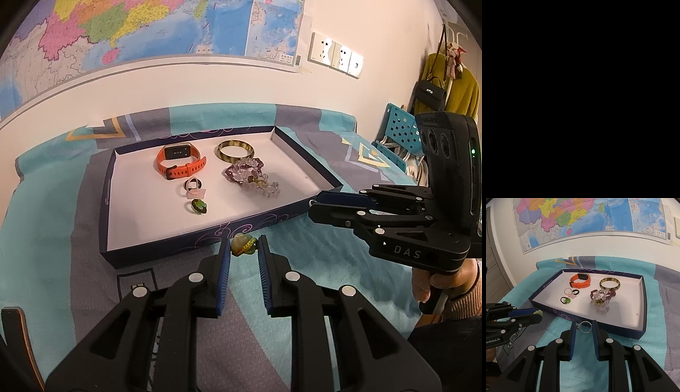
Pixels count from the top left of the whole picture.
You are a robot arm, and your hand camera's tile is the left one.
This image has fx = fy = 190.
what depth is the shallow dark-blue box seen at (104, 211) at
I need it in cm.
~15.5 centimeters.
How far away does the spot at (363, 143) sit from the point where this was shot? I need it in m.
~0.459 meters.
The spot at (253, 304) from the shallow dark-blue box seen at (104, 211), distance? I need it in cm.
~17.4 centimeters.
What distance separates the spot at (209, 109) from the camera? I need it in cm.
~36.0 centimeters.
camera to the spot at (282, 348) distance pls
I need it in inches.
~4.5 inches.
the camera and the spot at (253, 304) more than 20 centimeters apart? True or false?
False.
